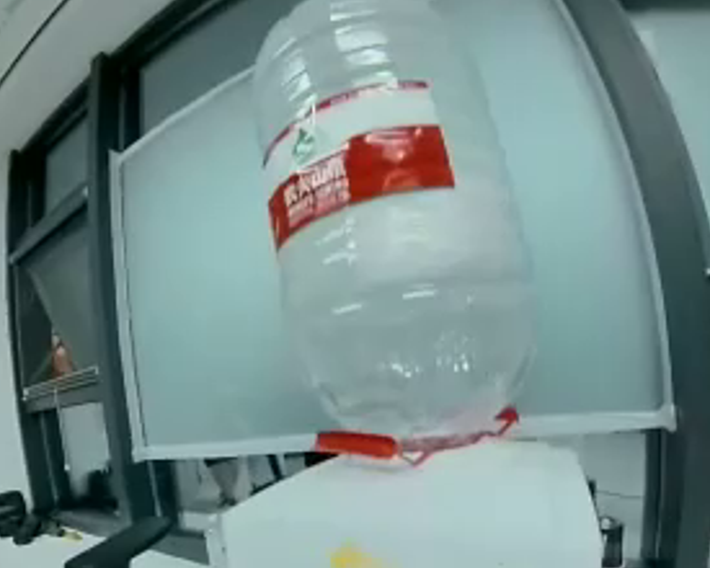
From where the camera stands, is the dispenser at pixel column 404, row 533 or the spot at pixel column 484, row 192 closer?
the dispenser at pixel column 404, row 533
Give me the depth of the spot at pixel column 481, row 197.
30.7 centimetres
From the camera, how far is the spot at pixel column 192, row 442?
111.8 centimetres
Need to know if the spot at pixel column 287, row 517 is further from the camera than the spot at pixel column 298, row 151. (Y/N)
N
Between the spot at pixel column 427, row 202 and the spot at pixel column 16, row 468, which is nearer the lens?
the spot at pixel column 427, row 202
